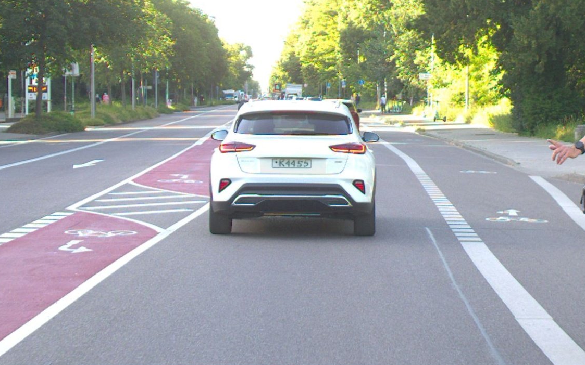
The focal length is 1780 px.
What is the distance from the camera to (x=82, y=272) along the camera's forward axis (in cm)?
1547

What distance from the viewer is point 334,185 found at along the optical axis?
1819cm

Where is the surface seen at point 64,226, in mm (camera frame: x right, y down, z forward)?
(-2647, 511, 20792)

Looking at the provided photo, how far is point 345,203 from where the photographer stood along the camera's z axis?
18196 mm

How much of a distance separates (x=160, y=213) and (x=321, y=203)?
532 cm

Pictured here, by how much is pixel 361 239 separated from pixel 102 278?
16.9 ft

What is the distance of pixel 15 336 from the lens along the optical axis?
11409 mm

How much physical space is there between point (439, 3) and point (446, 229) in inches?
1847

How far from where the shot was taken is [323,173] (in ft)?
59.8

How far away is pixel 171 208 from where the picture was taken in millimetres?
24432

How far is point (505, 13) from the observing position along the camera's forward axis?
60.3m

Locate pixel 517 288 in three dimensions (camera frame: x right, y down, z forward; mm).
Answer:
(1820, 859, 14453)

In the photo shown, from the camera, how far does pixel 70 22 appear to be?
7556cm

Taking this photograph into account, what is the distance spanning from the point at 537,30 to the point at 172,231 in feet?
133

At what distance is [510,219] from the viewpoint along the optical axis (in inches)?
934

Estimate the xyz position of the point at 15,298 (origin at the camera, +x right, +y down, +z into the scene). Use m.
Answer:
(-2.07, 0.86, 13.43)
